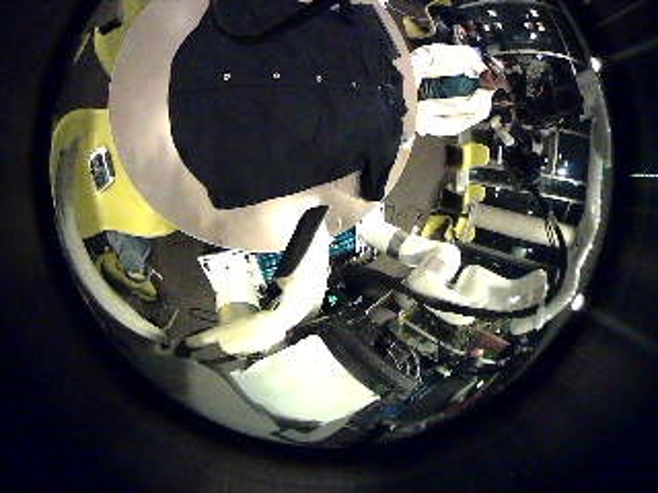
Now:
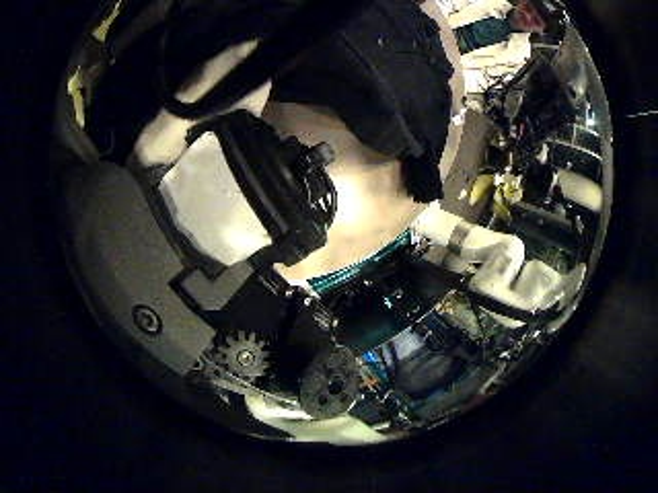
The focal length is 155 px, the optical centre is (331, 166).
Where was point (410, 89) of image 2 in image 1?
[367, 118]
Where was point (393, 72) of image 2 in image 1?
[357, 104]
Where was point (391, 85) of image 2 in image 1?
[354, 112]
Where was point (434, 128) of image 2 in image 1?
[382, 150]
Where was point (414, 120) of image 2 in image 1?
[366, 140]
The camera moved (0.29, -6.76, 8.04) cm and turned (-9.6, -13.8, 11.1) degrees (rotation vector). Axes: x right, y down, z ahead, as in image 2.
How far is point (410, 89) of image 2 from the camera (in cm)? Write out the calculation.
In image 1: (367, 118)
Lens distortion: too large to triangulate
Depth ≈ 24.9 cm
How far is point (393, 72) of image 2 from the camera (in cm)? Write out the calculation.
In image 1: (357, 104)
Lens distortion: too large to triangulate
Depth ≈ 23.0 cm
